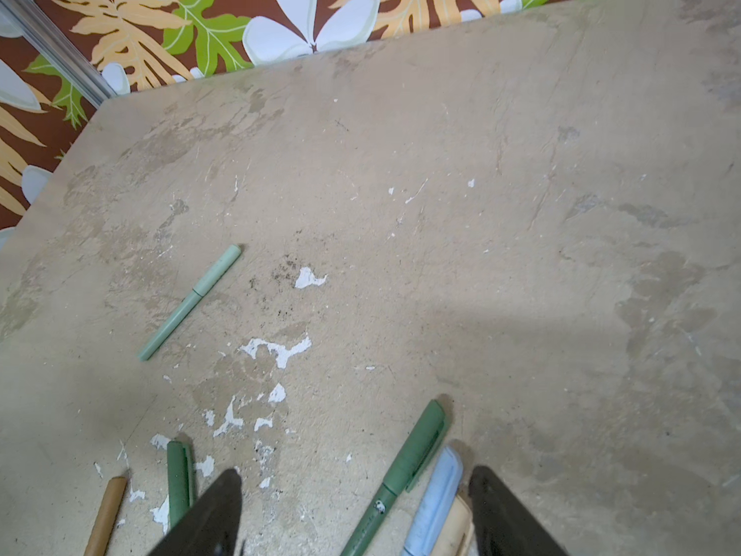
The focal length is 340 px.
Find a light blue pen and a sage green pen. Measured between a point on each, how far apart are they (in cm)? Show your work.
Light blue pen: pixel (419, 533), depth ~ 19.1 cm
Sage green pen: pixel (188, 302), depth ~ 33.0 cm
Offset in the image plane ~ 23.2 cm
Depth offset = 33.0 - 19.1 = 13.9 cm
Straight-line distance = sqrt(offset in the image plane**2 + depth offset**2) = sqrt(23.2**2 + 13.9**2) = 27.0 cm
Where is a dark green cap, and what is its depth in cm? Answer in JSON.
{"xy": [419, 439], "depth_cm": 21.2}
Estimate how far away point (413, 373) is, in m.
0.240
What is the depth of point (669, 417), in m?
0.185
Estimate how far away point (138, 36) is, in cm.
56.0
